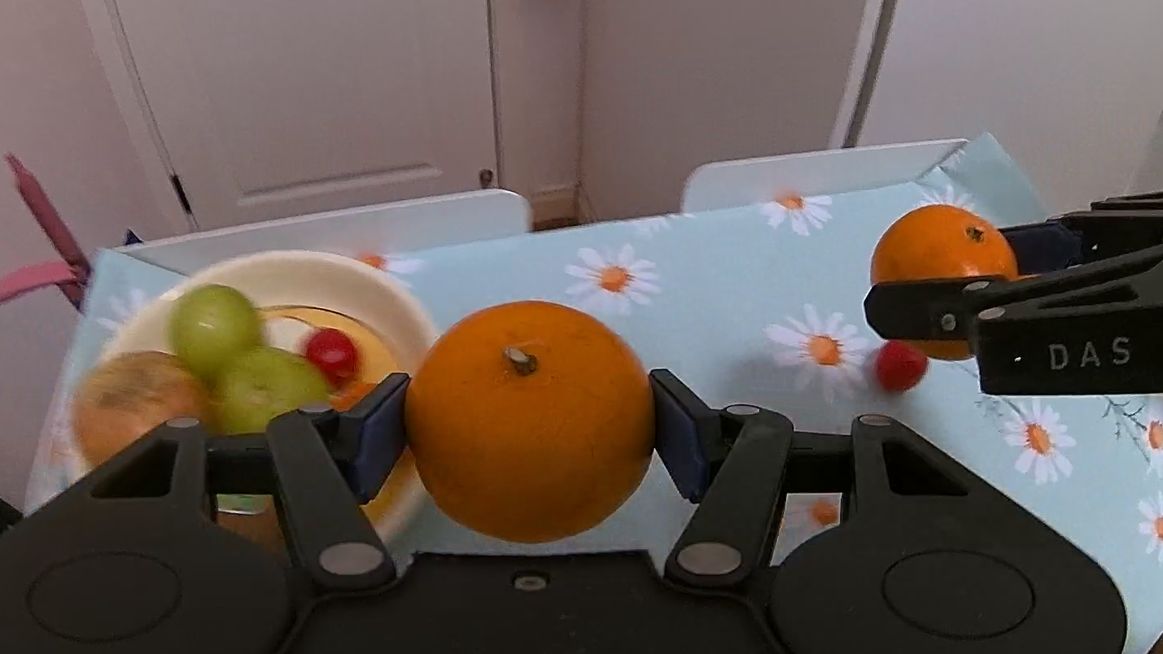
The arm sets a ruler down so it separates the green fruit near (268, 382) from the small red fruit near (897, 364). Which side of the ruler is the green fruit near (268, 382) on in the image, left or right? Left
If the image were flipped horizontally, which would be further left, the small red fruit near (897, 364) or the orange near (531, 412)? The small red fruit
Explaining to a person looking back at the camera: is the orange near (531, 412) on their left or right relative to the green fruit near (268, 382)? Left
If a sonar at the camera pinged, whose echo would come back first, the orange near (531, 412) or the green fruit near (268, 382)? The orange
